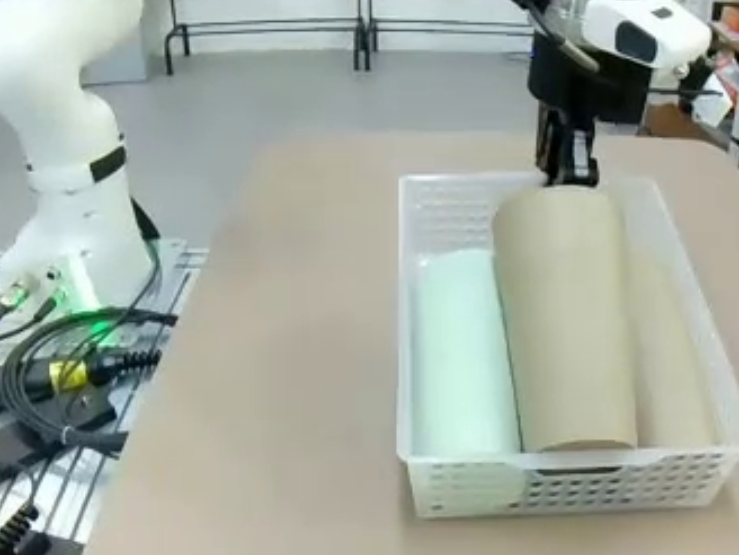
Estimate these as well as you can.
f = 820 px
[request] Going by depth from the camera, is the point at <161, 208> the nearer one relative to the basket located at <575, 483>? (yes/no)
[reply] no
[request] Give the depth of the point at <206, 492> relative to the camera. Roughly is fine.
[reply] The point at <206, 492> appears at a camera distance of 52 cm.
[request] If I'm looking through this camera, how far away is the point at <129, 371>? Roughly is fine.
[reply] The point at <129, 371> has a depth from the camera of 85 cm.
[request] From the camera's point of view, which is nearer: the point at <305, 492> or the point at <41, 425>?
[reply] Of the point at <41, 425> and the point at <305, 492>, the one nearer the lens is the point at <305, 492>.
[request] Distance of the point at <224, 50> from the lens? Roughly is fine.
[reply] From where the picture was taken, the point at <224, 50> is about 409 cm away.
[request] Is the point at <7, 344> less than 200 cm away from where the picture was taken? (yes/no)
[reply] yes
[request] What's the 3D distance the point at <206, 492> to the basket located at <575, 483>? Roughly is fine.
[reply] The straight-line distance between the point at <206, 492> and the basket located at <575, 483> is 24 cm.
